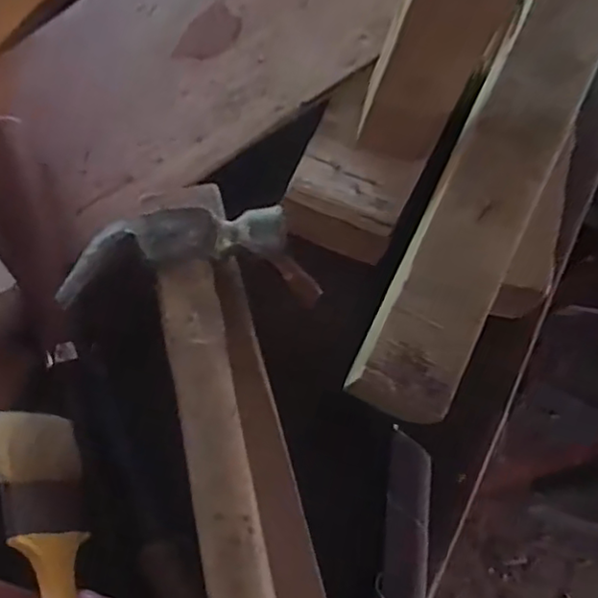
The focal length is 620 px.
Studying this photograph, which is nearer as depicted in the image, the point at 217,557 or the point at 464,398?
the point at 217,557

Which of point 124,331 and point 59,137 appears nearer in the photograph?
point 124,331

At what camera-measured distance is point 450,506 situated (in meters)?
0.37

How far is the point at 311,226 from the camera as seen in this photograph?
15.65 inches

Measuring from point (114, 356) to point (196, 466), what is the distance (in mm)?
92

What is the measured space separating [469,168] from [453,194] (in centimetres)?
1.8

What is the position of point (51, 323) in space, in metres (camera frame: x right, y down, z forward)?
(-0.142, 0.015, 0.346)

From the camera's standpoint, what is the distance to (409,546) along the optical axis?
1.097 feet

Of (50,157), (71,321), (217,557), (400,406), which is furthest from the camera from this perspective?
(50,157)

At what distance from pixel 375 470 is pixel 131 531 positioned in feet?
0.49

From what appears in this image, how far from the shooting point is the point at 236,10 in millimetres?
421

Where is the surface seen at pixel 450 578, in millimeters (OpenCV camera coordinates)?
(259, 480, 1039)

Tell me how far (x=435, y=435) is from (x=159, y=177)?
228 millimetres

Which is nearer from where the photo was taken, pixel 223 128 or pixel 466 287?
pixel 466 287

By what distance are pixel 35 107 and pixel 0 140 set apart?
44 millimetres

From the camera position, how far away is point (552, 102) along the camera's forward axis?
1.247 ft

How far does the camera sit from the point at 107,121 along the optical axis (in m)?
0.40

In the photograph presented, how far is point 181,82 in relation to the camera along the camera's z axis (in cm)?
40.8

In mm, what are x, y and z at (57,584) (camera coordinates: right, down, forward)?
(-117, 138, 271)

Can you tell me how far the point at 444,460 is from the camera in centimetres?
37.7

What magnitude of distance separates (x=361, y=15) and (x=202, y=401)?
10.17 inches

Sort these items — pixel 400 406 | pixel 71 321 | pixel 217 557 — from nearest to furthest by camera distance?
pixel 217 557 → pixel 400 406 → pixel 71 321

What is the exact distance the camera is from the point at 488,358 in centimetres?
40.1
